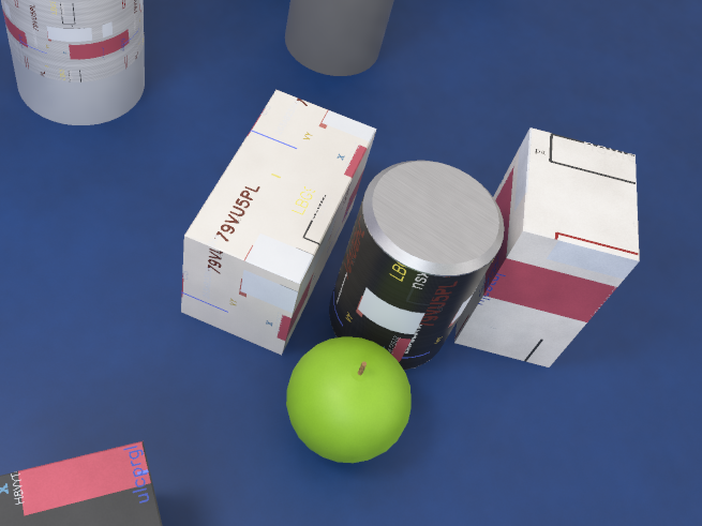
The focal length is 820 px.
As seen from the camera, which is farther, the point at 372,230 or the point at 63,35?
the point at 63,35

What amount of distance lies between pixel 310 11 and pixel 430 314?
0.266 meters

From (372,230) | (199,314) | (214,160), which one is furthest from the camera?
(214,160)

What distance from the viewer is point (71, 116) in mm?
539

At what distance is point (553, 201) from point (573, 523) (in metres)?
0.177

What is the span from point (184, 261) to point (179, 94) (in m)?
0.190

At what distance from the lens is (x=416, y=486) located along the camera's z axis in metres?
0.449

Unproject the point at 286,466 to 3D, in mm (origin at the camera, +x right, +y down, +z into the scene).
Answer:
(-35, 110, 441)

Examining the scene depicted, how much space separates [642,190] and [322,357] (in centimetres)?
31.6

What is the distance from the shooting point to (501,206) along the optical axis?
1.564 feet

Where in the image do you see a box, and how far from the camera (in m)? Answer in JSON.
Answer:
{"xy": [273, 221], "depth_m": 0.434}

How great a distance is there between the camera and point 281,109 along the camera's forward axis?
0.481m

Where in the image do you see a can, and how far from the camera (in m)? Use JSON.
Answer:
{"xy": [415, 258], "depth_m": 0.399}

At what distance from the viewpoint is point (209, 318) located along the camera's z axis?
0.475 metres

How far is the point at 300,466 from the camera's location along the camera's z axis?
1.452 ft

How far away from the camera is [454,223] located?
16.36 inches

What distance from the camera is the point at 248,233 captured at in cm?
42.6

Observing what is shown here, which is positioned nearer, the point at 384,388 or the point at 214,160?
the point at 384,388

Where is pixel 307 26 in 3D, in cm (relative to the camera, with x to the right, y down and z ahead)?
(-3.2, -17.2, 59.4)
